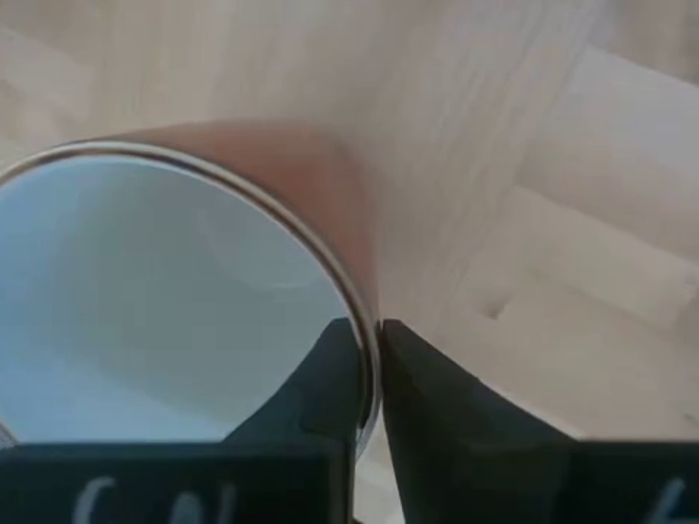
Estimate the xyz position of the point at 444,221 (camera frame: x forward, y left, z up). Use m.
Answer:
(0.346, -0.068, 0.029)

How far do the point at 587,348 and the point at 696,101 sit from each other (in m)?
0.171

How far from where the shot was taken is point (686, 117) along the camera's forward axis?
11.52 inches

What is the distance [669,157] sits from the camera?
300 mm

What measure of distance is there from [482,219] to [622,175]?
9.0 centimetres

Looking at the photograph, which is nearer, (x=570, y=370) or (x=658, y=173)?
(x=658, y=173)

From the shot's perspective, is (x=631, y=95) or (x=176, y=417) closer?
(x=176, y=417)

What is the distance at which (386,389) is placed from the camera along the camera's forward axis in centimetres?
9.7

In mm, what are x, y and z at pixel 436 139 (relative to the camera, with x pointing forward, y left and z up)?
(332, -60, 85)

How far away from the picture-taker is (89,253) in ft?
0.417

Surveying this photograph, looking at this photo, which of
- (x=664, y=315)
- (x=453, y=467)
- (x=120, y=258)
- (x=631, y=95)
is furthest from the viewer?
(x=664, y=315)

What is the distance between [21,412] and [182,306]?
0.051 metres

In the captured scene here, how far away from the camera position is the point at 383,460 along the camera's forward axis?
16.15 inches

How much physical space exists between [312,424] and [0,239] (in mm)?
97

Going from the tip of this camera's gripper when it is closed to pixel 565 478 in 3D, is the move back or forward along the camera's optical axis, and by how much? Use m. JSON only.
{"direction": "back", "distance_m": 0.070}

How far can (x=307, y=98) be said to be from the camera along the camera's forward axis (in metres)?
0.346

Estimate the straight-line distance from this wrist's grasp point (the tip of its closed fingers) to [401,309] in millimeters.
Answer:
265

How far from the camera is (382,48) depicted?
1.067ft

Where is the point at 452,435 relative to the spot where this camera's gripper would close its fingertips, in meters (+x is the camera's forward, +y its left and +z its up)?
(-0.047, -0.007, -0.004)

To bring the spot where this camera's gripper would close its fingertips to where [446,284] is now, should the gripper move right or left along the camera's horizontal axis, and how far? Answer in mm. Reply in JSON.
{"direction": "right", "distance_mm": 66}

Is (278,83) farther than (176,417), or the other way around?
(278,83)

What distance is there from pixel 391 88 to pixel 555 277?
6.88 inches

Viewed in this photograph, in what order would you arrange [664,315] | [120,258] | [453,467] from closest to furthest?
1. [453,467]
2. [120,258]
3. [664,315]

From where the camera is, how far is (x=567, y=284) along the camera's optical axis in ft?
1.099

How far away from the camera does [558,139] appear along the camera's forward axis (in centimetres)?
31.3

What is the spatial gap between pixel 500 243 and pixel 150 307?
26.0 cm

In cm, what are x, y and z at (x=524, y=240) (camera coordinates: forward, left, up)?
(33.5, -12.2, 1.5)
